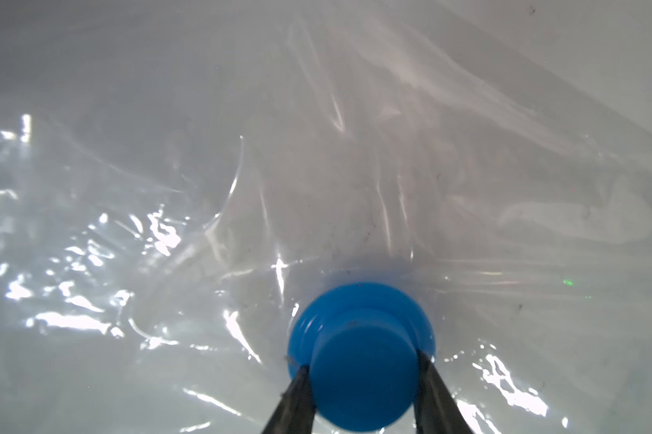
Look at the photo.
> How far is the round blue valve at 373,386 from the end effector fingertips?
Around 1.4 centimeters
